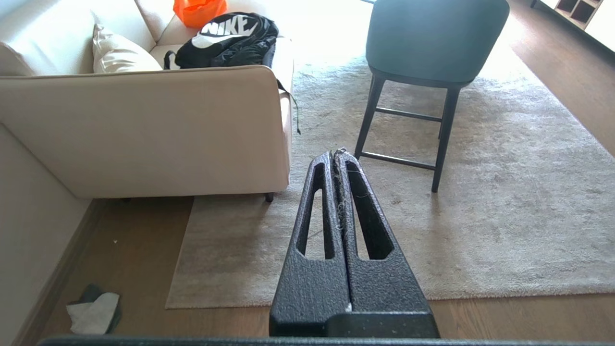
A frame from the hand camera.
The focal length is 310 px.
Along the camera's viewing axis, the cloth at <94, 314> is 103.0 centimeters out.
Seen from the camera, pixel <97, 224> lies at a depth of 128.5 centimeters.
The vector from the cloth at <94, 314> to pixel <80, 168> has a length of 49.7 centimeters.
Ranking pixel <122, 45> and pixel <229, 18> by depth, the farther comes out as pixel <229, 18>.
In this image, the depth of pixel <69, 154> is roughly 101.4 centimeters.
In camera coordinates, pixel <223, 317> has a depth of 103.5 centimeters.
